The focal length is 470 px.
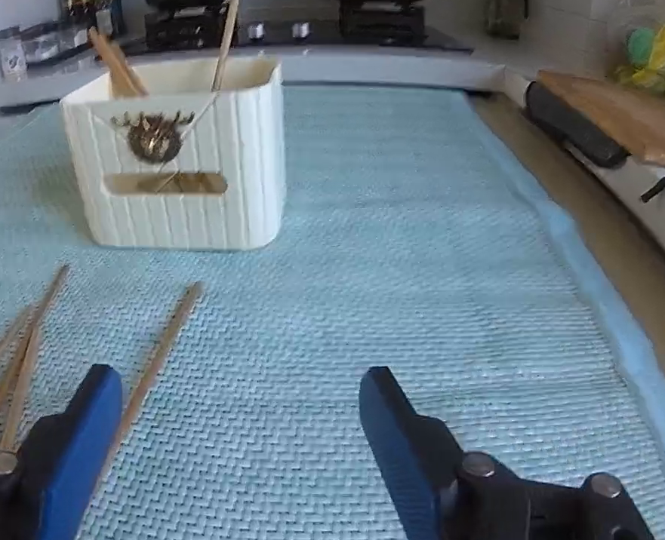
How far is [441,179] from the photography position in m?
0.460

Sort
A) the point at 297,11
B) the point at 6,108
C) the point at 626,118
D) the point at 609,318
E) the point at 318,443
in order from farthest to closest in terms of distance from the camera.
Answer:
the point at 297,11, the point at 6,108, the point at 626,118, the point at 609,318, the point at 318,443

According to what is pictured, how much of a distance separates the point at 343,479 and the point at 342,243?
19.8cm

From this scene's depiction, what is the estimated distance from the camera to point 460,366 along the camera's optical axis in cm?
26.3

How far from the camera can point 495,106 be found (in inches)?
27.57

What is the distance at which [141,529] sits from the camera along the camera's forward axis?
0.169 m

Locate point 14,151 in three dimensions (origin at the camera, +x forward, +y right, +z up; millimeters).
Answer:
(535, -448, 171)

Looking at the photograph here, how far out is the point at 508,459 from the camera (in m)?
0.210

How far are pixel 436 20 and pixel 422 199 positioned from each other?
3.284ft

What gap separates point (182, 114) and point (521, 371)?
0.267 m

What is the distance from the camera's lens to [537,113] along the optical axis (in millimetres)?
589

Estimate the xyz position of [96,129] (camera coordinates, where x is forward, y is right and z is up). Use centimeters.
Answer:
(28.4, -16.2, 9.9)

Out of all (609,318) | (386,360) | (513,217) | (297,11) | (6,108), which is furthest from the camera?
(297,11)

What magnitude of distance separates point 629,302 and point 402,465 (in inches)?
12.49

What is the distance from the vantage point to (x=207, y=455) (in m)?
0.206

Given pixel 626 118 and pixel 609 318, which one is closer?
pixel 609 318

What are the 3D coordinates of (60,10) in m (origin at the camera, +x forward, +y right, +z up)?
(0.949, -0.704, 0.711)

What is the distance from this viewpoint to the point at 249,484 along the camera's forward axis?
196mm

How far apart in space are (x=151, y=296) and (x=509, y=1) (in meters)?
1.169

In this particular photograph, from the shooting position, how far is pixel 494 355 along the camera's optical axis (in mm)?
269

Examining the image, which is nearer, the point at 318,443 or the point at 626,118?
the point at 318,443

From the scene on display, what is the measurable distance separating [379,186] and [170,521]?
1.143 feet
